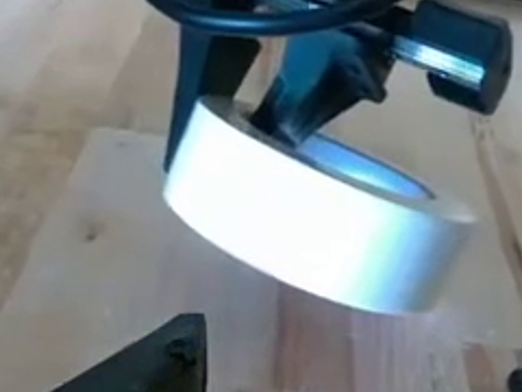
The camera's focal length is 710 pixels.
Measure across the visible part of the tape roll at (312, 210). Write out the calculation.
Actual size ≈ 10.0 cm
Edges: (177, 151), (447, 273)
Size in the image = √((447 − 177)² + (273 − 151)²) = 296 px
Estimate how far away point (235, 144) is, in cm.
22.4
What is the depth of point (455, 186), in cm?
37.8
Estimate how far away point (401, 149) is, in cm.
40.1
